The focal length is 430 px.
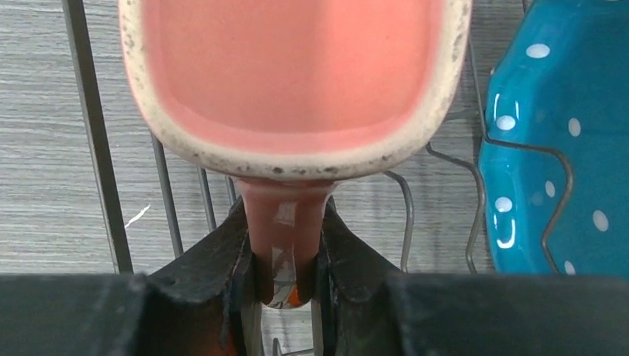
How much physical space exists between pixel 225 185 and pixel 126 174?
0.056 m

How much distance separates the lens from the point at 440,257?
0.827 feet

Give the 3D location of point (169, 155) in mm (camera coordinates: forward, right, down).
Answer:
(237, -81, -13)

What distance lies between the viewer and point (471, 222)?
0.824 ft

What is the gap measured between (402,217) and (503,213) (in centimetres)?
5.2

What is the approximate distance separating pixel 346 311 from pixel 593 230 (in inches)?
5.81

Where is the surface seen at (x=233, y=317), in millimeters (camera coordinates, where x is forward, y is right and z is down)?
(85, -16, 27)

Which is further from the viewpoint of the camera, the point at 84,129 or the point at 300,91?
the point at 84,129

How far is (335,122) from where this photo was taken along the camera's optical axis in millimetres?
81

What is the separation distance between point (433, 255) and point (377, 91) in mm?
191

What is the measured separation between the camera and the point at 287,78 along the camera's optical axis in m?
0.077

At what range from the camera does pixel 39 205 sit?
9.36 inches

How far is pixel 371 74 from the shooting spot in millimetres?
79

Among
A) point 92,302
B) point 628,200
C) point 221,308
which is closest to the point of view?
point 92,302

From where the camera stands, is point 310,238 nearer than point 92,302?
No

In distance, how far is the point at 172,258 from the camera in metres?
0.246

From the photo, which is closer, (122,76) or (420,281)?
(420,281)

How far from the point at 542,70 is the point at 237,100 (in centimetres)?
14.5

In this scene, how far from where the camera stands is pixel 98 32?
227 millimetres

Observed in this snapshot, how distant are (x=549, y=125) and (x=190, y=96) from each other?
0.532 feet

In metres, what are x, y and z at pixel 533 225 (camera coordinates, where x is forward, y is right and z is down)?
(0.214, 0.106, 0.023)

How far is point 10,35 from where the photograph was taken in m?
0.225

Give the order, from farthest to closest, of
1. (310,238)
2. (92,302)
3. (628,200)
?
(628,200) > (310,238) > (92,302)
